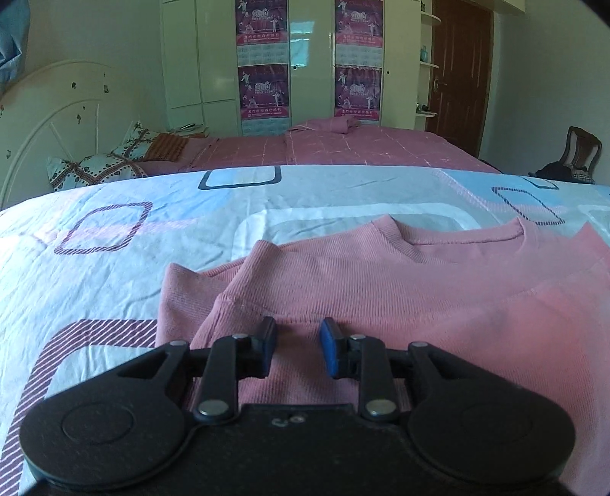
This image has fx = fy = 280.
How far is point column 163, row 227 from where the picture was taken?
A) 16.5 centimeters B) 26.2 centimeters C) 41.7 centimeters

B)

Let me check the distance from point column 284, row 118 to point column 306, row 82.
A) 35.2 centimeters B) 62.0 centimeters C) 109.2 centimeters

A)

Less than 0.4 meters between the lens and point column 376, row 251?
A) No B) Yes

B)

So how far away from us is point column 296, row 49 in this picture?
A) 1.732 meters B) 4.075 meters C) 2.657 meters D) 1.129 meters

A)

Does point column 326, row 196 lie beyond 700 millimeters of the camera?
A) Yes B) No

B)

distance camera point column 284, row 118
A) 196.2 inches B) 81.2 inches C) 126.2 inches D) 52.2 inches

B)

